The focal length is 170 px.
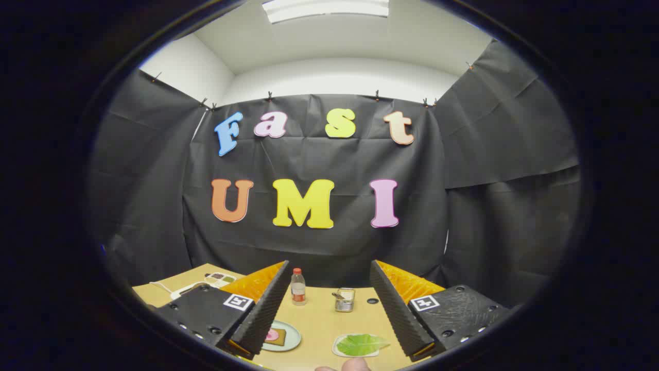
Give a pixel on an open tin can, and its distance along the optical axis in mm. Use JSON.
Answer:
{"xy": [344, 300], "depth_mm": 520}

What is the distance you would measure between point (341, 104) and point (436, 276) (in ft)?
4.796

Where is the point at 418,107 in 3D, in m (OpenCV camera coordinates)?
(0.625, -0.685, 0.968)

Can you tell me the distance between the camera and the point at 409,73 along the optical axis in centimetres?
106.8

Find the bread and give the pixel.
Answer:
[278, 335]

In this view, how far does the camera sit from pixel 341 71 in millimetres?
1107

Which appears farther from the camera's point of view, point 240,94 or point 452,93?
point 240,94

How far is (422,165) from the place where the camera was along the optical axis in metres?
0.904

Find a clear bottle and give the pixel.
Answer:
(297, 287)

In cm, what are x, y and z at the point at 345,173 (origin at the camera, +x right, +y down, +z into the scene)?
(6.2, -10.1, 95.5)

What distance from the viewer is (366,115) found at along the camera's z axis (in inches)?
39.67

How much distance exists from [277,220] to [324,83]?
123.2cm

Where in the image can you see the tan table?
(322, 322)

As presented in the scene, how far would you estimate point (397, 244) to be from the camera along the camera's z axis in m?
0.874

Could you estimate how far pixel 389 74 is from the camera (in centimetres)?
107.5

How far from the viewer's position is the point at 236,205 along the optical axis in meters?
0.921

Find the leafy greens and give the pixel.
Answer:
(360,344)

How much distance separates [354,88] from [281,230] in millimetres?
1269

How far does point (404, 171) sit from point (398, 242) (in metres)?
0.480

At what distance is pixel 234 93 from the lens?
1111 millimetres

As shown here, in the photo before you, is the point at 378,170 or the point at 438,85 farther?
the point at 438,85

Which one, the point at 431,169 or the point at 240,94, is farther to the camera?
the point at 240,94
